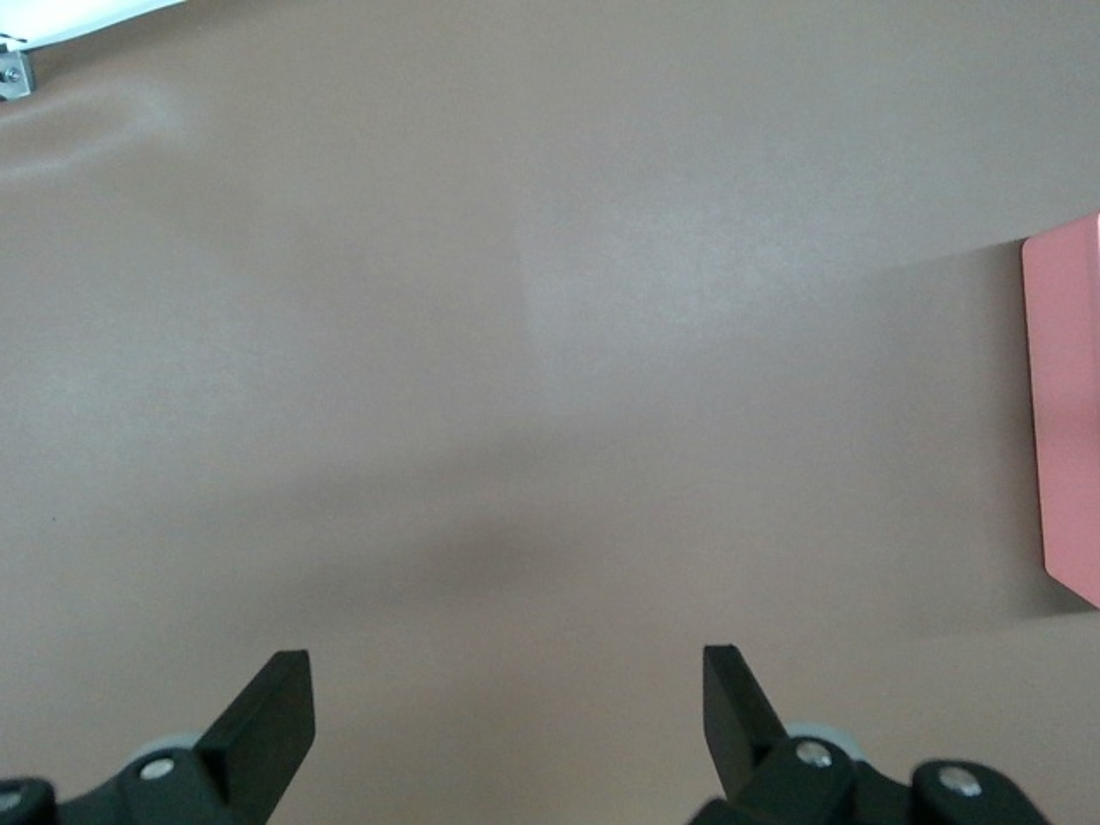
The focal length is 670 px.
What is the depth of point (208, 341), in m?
0.625
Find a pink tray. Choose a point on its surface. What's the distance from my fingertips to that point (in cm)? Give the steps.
Where the fingertips would meet: at (510, 657), depth ≈ 16.4 cm
Pink tray: at (1059, 256), depth ≈ 51.2 cm
Forward = object depth − fingertip depth = 51.2 − 16.4 = 34.8 cm
Right of the fingertips ≈ 40.4 cm
Down from the fingertips ≈ -18.3 cm
Total distance = √(forward² + right² + down²) = √(34.8² + 40.4² + (-18.3)²) = 56.4 cm
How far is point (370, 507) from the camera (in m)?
0.629
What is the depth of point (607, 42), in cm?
57.2
